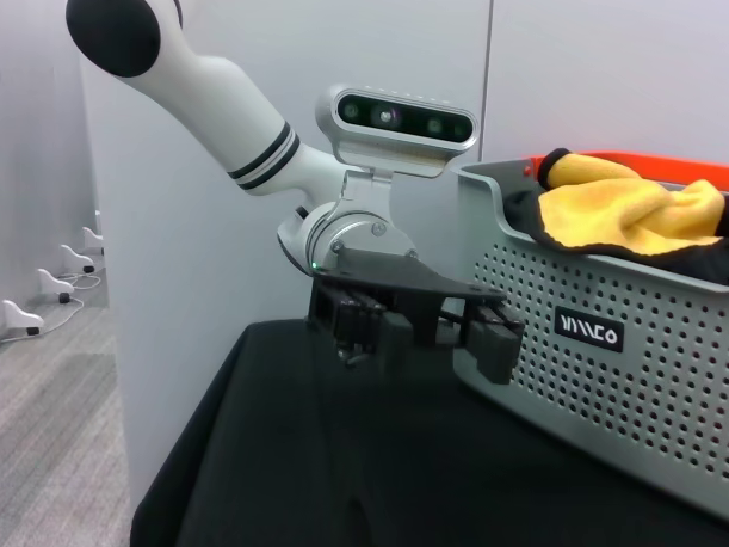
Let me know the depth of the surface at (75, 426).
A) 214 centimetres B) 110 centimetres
A)
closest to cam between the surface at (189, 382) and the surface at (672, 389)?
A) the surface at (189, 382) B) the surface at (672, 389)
B)
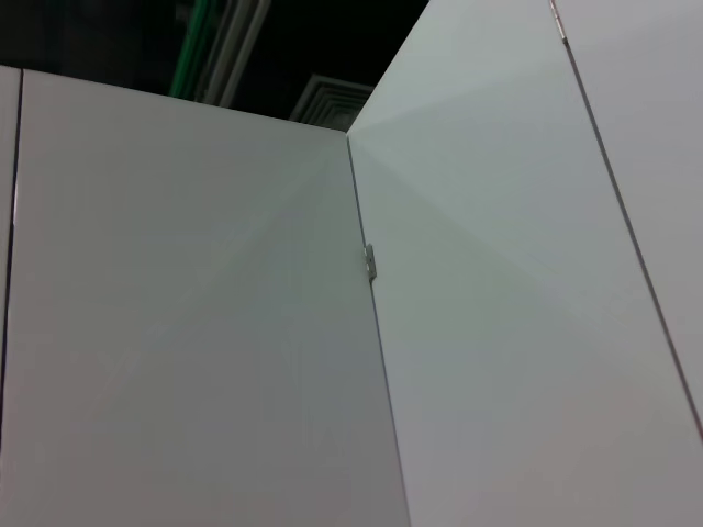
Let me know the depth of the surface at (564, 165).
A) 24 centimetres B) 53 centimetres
B)
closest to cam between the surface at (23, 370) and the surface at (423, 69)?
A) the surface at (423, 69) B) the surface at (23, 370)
B)
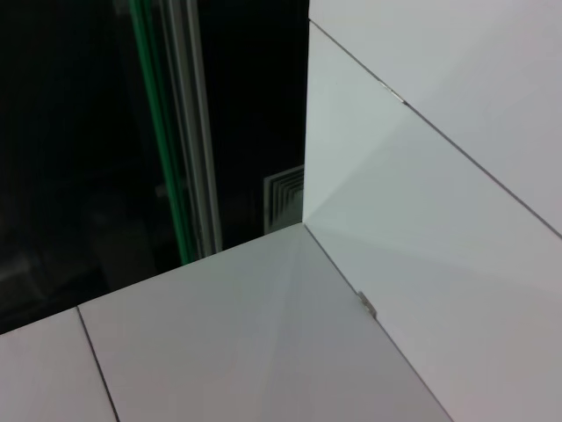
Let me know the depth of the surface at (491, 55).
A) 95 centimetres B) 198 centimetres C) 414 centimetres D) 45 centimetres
D)
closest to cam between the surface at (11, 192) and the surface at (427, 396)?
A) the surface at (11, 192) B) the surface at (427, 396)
B)
